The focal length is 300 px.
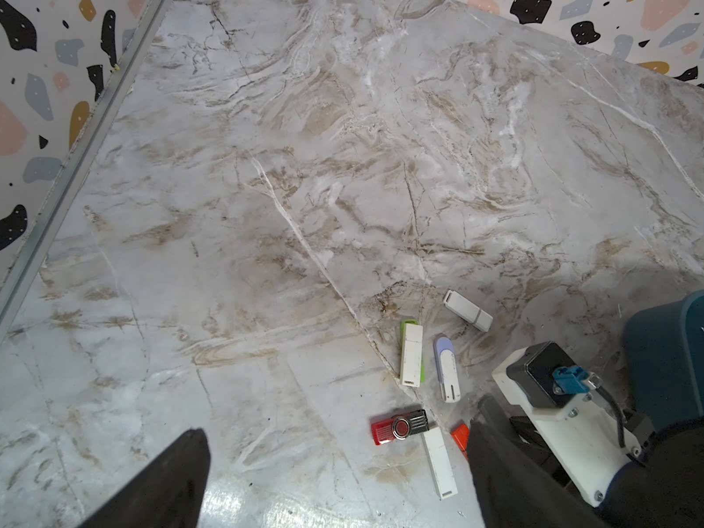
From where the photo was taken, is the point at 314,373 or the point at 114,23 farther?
the point at 114,23

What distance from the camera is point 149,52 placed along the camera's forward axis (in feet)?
1.11

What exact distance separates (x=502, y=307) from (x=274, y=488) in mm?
285

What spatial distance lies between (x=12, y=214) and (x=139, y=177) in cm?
13.2

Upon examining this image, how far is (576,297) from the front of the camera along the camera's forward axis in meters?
0.36

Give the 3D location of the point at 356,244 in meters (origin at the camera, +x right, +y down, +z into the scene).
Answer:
(0.004, -0.019, 0.324)

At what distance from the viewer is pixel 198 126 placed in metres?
0.33

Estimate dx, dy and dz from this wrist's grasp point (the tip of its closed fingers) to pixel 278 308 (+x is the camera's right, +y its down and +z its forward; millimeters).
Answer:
(-69, -11, 196)

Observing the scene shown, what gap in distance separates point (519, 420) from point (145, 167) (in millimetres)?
446

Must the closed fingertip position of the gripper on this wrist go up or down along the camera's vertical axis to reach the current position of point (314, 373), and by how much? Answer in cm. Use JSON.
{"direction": "down", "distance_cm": 4.5}

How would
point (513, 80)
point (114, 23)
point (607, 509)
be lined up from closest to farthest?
point (607, 509)
point (114, 23)
point (513, 80)

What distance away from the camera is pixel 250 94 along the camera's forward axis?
1.148ft

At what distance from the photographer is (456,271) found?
1.112ft

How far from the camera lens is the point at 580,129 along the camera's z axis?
17.20 inches

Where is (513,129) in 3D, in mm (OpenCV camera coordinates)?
(216, -168, 413)

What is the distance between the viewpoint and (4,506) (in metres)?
0.21

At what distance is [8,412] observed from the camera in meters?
0.23

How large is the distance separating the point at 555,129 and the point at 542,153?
0.159 ft

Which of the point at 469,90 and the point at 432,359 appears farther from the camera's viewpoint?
the point at 469,90

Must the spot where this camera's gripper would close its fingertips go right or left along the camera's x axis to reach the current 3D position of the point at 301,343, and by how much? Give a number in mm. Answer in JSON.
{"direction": "left", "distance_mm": 46}

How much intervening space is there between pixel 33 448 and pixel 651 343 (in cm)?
58.2

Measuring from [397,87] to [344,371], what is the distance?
13.23 inches

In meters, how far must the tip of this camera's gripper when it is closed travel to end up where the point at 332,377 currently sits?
0.20

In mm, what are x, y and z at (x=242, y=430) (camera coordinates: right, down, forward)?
(-98, 139, 255)

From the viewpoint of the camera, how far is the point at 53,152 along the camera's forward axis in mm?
319

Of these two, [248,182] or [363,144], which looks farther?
[363,144]

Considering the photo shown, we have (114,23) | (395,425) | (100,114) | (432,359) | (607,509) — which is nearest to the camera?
(607,509)
